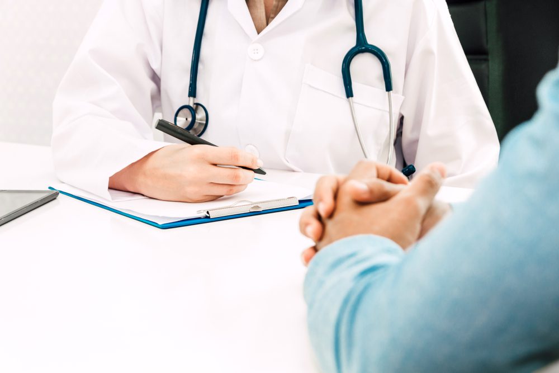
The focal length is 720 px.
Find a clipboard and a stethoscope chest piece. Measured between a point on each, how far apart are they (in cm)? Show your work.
Clipboard: pixel (209, 213), depth ≈ 76.1 cm
Stethoscope chest piece: pixel (193, 118), depth ≈ 100.4 cm
Offset across the image ≈ 13.3 cm
Depth offset = 100.4 - 76.1 = 24.3 cm
Total distance = sqrt(offset across the image^2 + depth offset^2) = sqrt(13.3^2 + 24.3^2) = 27.7 cm
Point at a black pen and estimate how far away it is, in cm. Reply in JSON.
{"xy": [192, 139], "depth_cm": 83.3}
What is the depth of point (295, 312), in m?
0.567
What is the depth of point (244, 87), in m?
0.991
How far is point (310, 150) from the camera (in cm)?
99.6
